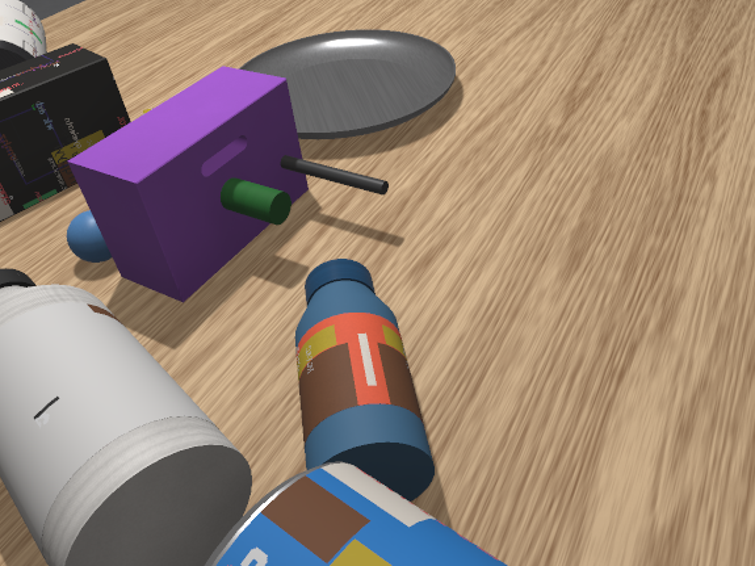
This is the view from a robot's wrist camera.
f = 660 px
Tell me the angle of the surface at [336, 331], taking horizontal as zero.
9°
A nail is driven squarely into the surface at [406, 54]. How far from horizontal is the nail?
67°
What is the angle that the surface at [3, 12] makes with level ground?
28°
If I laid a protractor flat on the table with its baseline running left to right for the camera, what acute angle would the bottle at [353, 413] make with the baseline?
81°
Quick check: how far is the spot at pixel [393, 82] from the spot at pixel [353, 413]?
32.3 cm
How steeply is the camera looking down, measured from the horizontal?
42°
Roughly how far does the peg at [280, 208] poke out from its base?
3.1 cm
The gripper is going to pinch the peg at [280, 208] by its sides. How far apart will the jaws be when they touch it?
1.7 cm
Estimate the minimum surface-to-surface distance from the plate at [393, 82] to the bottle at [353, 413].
14.2 cm
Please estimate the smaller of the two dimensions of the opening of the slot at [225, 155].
0.8 cm
